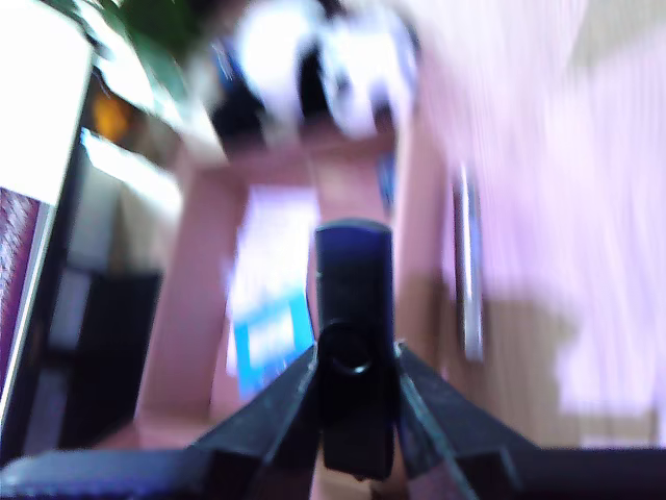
Query: Depth to the surface at 634,173, please.
A: 14 centimetres B: 51 centimetres C: 97 centimetres D: 27 centimetres
Result: D
Query: How far back from the lens is the USB drive seen at 354,303?
A: 11 centimetres B: 20 centimetres
Result: A
Query: Say the depth of the surface at 372,77.
A: 69 centimetres B: 48 centimetres C: 98 centimetres D: 33 centimetres
Result: D
Query: How far does the surface at 399,264 lie from the point of view of this shot?
A: 86 centimetres B: 26 centimetres C: 47 centimetres D: 156 centimetres
Result: B
Query: Find the depth of the surface at 270,413.
A: 37 centimetres B: 18 centimetres C: 9 centimetres
Result: C
Query: Please tell me the depth of the surface at 26,86 as seen from the camera.
A: 22 centimetres B: 37 centimetres C: 13 centimetres D: 8 centimetres
Result: B
